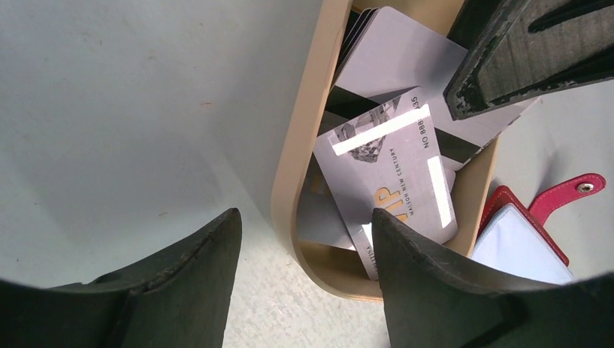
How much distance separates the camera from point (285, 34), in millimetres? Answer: That's 163 millimetres.
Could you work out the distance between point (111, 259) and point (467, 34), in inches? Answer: 7.2 inches or so.
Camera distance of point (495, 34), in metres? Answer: It's about 0.103 metres away.
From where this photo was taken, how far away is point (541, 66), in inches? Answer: The depth is 4.2 inches.
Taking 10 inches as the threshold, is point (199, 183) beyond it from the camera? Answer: No.
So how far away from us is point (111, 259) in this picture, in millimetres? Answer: Around 143 millimetres.
